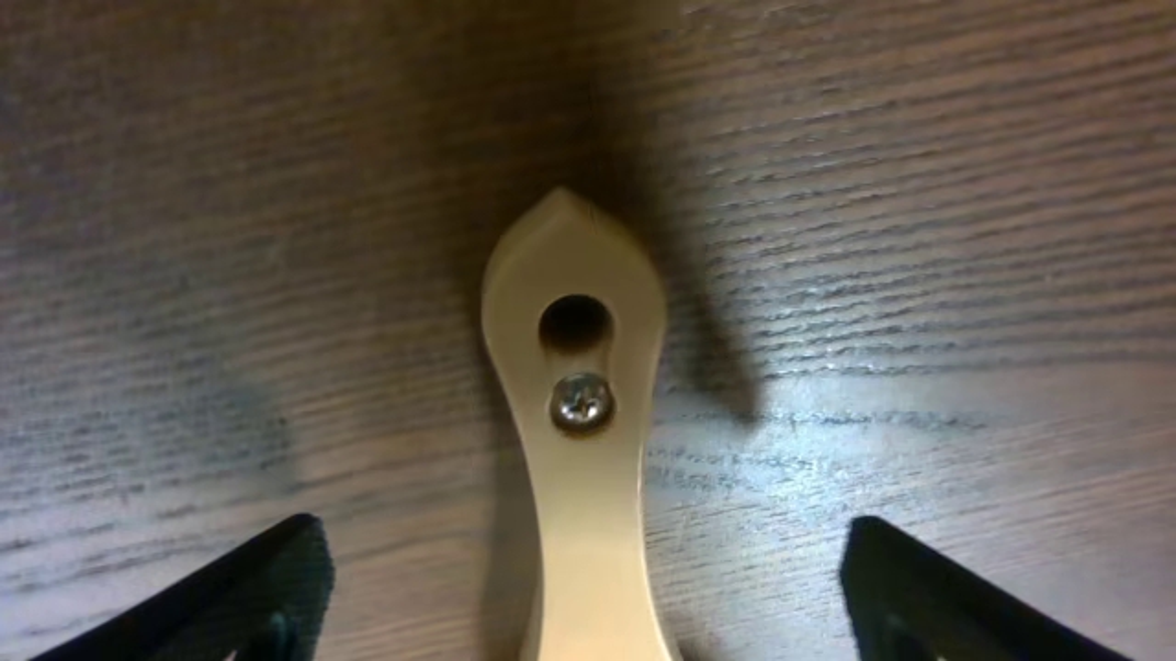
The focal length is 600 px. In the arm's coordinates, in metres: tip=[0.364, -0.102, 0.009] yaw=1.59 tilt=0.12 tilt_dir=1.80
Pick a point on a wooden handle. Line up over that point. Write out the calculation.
Wooden handle: pixel (574, 296)
Spot straight below the gripper: (579, 537)
Offset right in the image ≈ 0.000 m
Offset up in the image ≈ 0.040 m
Image right, in the arm's axes = (cos(yaw), sin(yaw)) = (cos(1.59), sin(1.59)) = (-0.019, 1.000)
Image up, in the arm's axes = (-sin(yaw), cos(yaw)) = (-1.000, -0.019)
Move = offset right * image right + offset up * image up = 0.000 * (-0.019, 1.000) + 0.040 * (-1.000, -0.019) = (-0.040, -0.001) m
New position = tip + move = (0.364, -0.102) + (-0.040, -0.001) = (0.324, -0.103) m
Length of the move = sqrt((-0.040)^2 + (-0.001)^2) = 0.040 m
Lined up already (within 0.02 m)? 0.040 >= 0.02, so no
